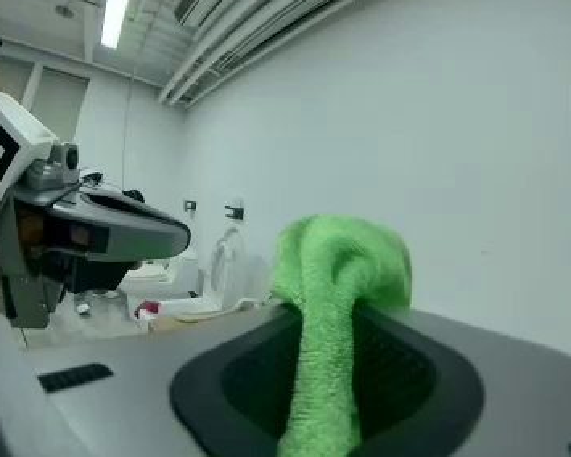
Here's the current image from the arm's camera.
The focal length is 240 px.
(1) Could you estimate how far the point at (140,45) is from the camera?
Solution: About 235.1 centimeters from the camera.
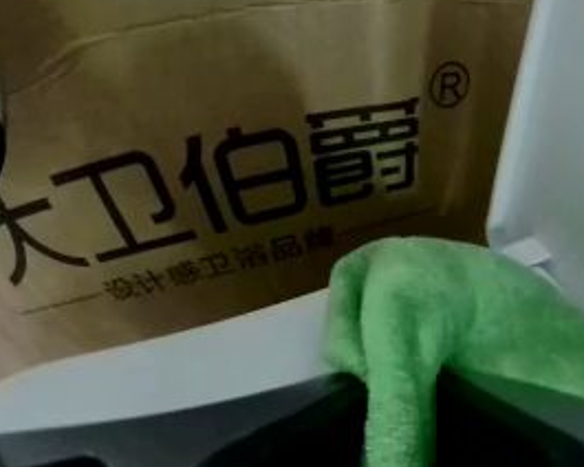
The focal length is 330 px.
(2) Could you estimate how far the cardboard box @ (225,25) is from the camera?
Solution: About 16.6 centimeters from the camera.
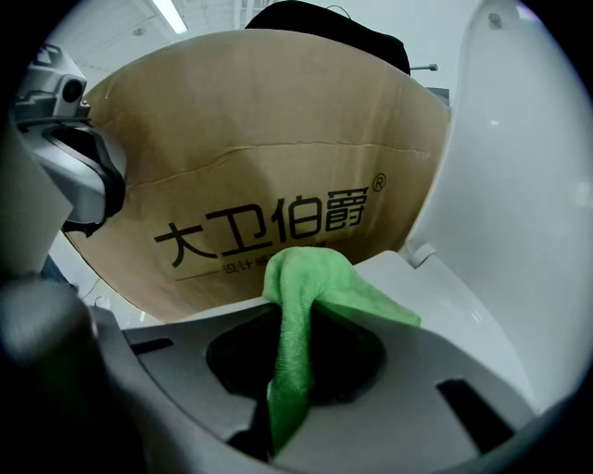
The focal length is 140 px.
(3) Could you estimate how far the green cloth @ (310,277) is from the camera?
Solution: About 10.1 centimeters from the camera.
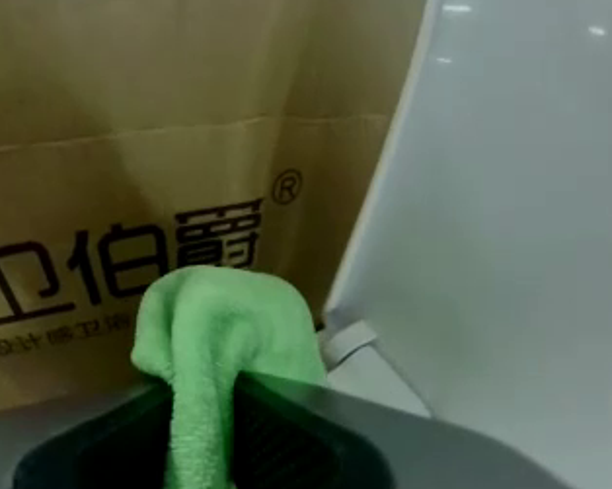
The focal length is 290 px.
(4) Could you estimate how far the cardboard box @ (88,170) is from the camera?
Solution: About 14.4 centimeters from the camera.
